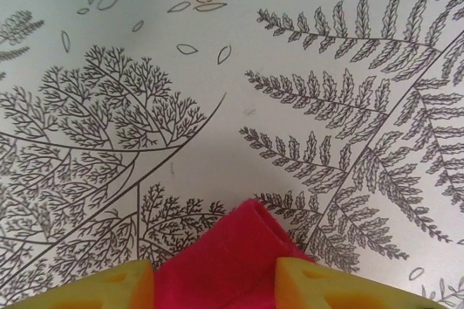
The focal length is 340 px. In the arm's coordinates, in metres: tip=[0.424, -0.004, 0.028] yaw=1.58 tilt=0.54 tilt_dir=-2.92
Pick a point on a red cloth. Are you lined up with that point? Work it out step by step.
Red cloth: at (214, 306)
Going straight down, the gripper lands at: (216, 268)
Gap right in the picture ≈ -0.001 m
Gap up in the picture ≈ -0.011 m
Picture right, in the arm's axes = (cos(yaw), sin(yaw)) = (cos(1.58), sin(1.58)) = (-0.009, 1.000)
Picture up, in the arm's axes = (-sin(yaw), cos(yaw)) = (-1.000, -0.009)
Move = gap right · picture right + gap up · picture up = -0.001 · (-0.009, 1.000) + (-0.011) · (-1.000, -0.009) = (0.011, -0.001) m
Goal = tip + move = (0.424, -0.004) + (0.011, -0.001) = (0.435, -0.005) m
Distance to move = √(0.011² + (-0.001)²) = 0.011 m
Lined up (within 0.02 m)? 0.011 < 0.02, so yes
